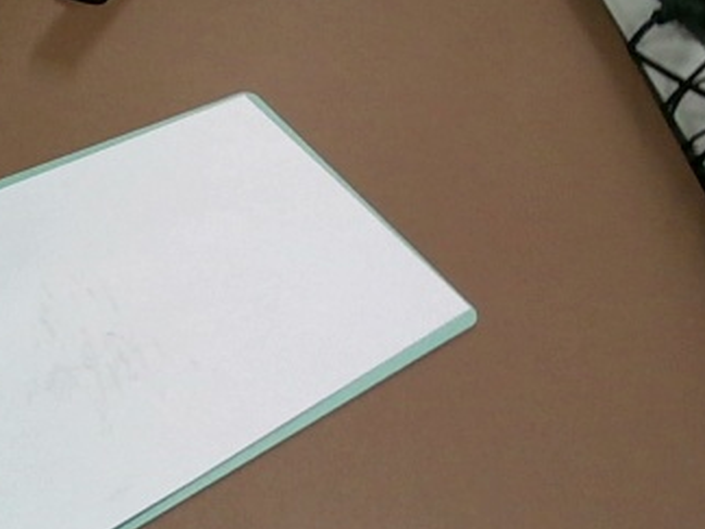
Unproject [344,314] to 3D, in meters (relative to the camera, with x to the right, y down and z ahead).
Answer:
(-0.004, 0.026, 0.440)

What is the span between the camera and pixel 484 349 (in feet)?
1.446

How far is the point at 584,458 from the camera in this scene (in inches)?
15.95

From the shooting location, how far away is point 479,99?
1.925ft

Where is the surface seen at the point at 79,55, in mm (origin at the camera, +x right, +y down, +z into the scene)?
(-182, -139, 554)

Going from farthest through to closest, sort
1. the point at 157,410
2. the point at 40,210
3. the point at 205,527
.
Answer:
the point at 40,210 > the point at 157,410 > the point at 205,527

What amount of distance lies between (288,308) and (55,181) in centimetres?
15.6

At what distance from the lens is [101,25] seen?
22.84 inches

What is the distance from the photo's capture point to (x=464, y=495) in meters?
0.383

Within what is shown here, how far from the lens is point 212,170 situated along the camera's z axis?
1.630 feet

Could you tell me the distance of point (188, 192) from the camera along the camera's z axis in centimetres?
48.2

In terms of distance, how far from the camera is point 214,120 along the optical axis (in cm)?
52.8

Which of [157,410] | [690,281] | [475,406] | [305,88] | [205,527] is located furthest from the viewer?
[305,88]

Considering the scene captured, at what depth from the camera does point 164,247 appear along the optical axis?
1.480ft

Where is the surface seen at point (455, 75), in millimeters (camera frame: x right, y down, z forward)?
(73, -134, 601)

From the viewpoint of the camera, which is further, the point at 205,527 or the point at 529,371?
the point at 529,371

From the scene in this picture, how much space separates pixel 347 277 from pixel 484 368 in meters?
0.087

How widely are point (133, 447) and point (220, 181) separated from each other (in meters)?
0.179

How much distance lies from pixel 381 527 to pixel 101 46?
377 millimetres

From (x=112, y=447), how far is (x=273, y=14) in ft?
1.206

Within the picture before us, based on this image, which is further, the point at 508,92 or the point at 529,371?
the point at 508,92

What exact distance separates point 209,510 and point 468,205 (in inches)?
9.72
